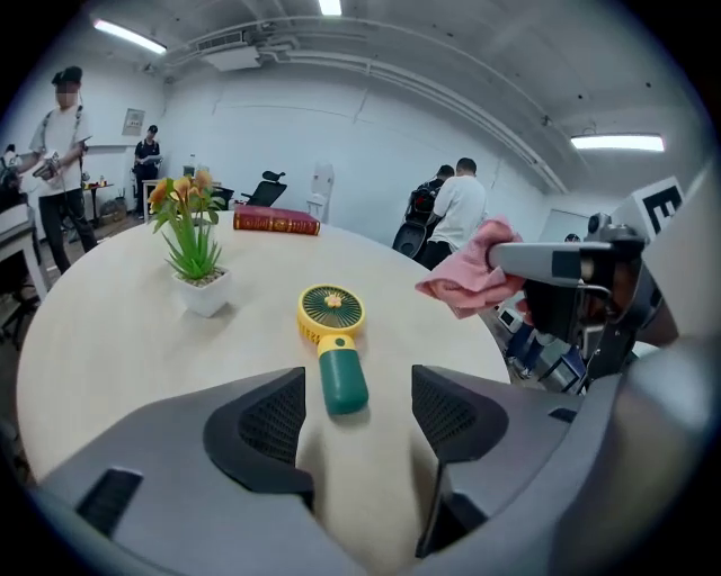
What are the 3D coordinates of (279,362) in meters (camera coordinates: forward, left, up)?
(0.155, 0.081, -0.077)

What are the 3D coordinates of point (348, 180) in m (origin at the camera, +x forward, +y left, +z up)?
(2.371, 0.176, 1.630)

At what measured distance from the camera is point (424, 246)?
1.877m

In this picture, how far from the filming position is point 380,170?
7.595ft

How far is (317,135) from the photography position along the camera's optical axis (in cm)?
205.8

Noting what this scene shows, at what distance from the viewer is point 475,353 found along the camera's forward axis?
26.9 cm

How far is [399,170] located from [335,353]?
9.596ft

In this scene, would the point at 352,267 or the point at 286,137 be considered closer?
the point at 352,267

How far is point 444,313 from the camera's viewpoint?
0.366 meters

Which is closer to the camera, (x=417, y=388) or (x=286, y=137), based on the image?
(x=417, y=388)

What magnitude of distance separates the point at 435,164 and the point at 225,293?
3.181m

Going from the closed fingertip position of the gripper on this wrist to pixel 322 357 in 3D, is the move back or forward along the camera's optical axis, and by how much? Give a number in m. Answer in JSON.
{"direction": "forward", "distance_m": 0.046}

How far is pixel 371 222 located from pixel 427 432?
9.214ft

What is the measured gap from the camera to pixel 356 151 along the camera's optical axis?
2.188 m

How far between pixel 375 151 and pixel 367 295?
2800mm

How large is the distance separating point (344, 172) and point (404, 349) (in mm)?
2794

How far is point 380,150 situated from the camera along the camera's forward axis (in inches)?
86.09

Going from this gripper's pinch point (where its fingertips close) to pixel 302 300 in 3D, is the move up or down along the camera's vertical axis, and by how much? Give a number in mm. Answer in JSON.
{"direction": "up", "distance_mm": 36}

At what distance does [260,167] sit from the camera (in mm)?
2205

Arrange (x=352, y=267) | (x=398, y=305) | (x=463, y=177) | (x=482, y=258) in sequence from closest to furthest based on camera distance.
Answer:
(x=482, y=258) < (x=398, y=305) < (x=352, y=267) < (x=463, y=177)

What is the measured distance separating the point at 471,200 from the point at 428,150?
1789 millimetres

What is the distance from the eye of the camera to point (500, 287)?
127 millimetres

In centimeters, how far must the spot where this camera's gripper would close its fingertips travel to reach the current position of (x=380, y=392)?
8.1

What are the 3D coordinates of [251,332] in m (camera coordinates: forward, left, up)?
(0.173, 0.123, -0.052)

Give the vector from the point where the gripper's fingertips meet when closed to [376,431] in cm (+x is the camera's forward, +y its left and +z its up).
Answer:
(1.7, -0.7, -7.7)

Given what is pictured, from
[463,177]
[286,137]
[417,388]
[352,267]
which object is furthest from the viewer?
[286,137]
